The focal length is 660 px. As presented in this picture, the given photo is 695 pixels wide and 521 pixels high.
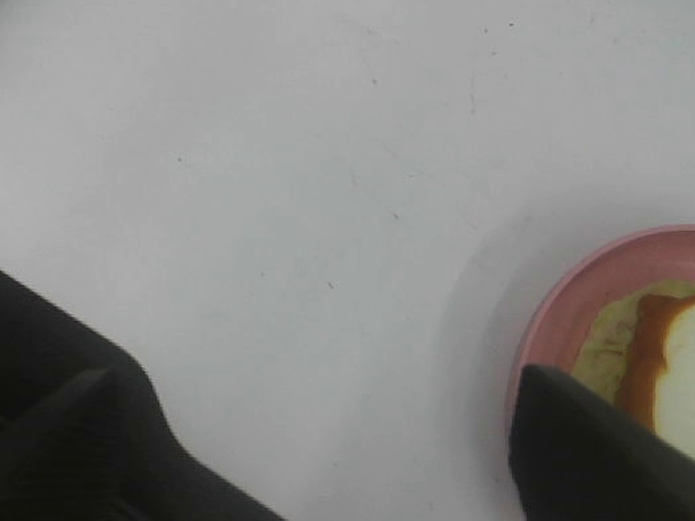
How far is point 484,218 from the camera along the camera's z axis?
0.372 meters

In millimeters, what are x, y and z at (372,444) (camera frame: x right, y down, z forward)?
(12, 93, 340)

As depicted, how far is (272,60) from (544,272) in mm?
193

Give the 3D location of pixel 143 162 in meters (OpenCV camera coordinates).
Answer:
(-0.111, -0.053, 0.355)

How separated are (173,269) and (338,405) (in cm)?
11.2

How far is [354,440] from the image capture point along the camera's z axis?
0.340m

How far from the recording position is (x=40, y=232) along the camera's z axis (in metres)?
0.343

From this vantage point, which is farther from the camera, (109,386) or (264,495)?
(264,495)

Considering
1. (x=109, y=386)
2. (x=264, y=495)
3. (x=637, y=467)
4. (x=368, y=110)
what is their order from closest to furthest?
(x=637, y=467), (x=109, y=386), (x=264, y=495), (x=368, y=110)

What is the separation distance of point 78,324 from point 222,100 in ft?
0.471

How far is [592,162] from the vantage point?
0.386m

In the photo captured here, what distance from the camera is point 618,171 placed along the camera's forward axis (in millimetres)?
387

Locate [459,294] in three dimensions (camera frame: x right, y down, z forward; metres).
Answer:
(0.060, 0.019, 0.361)

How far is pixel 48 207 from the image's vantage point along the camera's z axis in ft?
1.133

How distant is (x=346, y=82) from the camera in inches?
14.89

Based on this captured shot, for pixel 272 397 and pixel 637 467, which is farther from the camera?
pixel 272 397

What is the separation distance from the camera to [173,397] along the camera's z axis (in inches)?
13.18

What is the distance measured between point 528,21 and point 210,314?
0.255 meters

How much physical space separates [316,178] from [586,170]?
0.508 feet

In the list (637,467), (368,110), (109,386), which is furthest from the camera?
(368,110)

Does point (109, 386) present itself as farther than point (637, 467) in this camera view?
Yes

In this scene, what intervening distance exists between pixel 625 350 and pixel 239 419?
0.195 metres

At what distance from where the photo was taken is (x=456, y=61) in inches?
15.32
